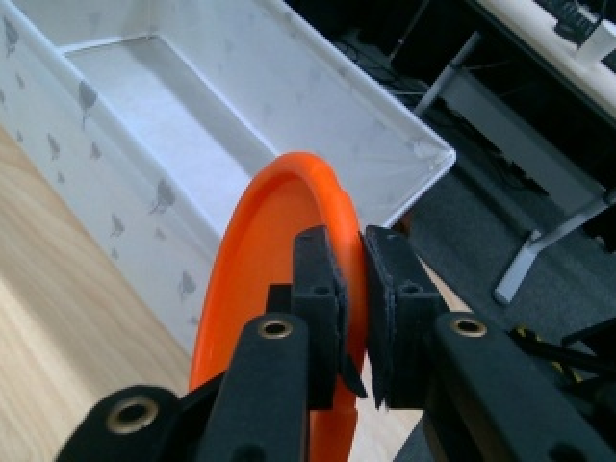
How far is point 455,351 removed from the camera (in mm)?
66

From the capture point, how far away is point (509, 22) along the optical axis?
3.446ft

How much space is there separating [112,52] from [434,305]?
0.650m

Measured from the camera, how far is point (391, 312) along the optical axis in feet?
0.261

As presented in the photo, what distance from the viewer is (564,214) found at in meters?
2.086

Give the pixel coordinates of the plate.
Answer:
[278, 260]

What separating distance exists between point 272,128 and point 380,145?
0.171m

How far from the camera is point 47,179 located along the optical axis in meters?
0.447

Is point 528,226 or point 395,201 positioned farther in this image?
point 528,226

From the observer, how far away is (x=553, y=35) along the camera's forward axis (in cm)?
113.1

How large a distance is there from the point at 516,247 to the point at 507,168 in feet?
1.532

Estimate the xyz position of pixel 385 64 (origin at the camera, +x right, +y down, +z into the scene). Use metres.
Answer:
(0.413, -0.879, 2.198)

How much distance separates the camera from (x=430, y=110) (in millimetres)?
2074

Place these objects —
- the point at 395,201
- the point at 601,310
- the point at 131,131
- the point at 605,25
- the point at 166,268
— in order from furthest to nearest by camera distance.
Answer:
the point at 601,310 > the point at 605,25 > the point at 395,201 > the point at 166,268 > the point at 131,131

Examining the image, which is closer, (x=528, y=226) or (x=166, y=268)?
(x=166, y=268)

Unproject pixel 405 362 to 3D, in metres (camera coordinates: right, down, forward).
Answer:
(0.019, 0.025, 0.079)

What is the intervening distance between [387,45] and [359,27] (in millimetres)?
194

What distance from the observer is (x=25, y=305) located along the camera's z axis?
38.3 cm
